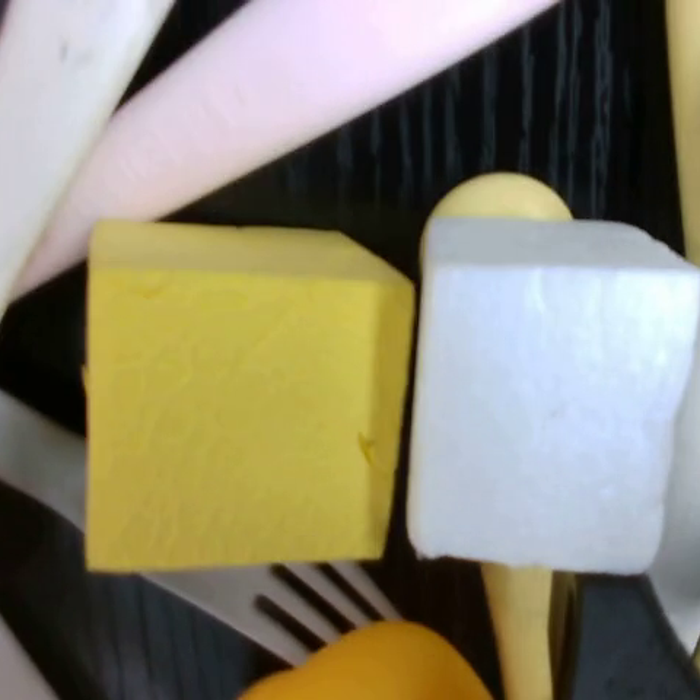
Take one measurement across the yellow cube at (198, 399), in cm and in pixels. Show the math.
Actual size ≈ 3.4 cm
Edge pixels: (87, 395), (403, 408)
Size in pixels = sqrt((403 - 87)^2 + (408 - 395)^2) = 316 px
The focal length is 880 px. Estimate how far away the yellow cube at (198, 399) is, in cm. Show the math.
Distance from the camera = focal length * actual size / size in pixels = 880 * 3.4 / 316 = 9.5 cm
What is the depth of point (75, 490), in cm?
13.1
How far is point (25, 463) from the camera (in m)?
0.131
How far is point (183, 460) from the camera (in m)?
0.097
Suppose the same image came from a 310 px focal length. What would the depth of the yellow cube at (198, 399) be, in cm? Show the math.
Distance from the camera = focal length * actual size / size in pixels = 310 * 3.4 / 316 = 3.3 cm
